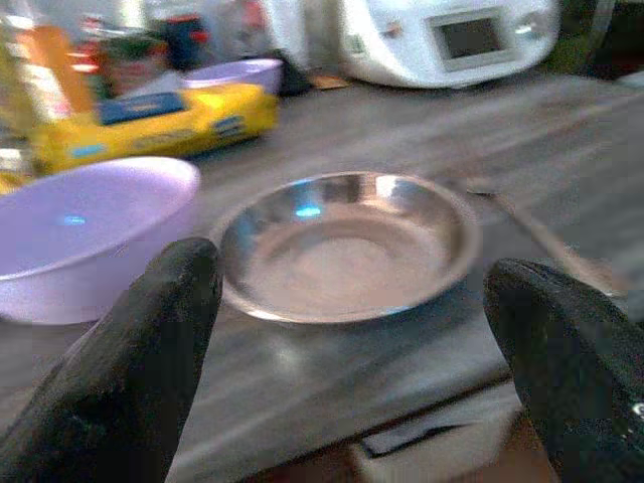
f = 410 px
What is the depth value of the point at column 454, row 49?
~53.9 cm

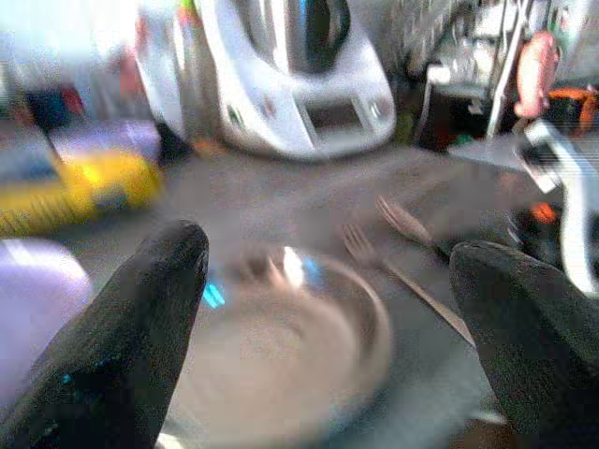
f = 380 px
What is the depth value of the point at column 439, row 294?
~28.5 cm

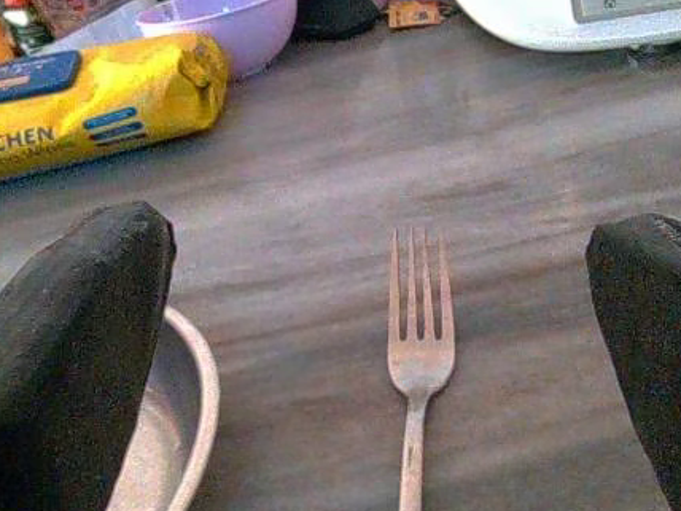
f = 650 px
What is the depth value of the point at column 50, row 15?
~54.8 cm

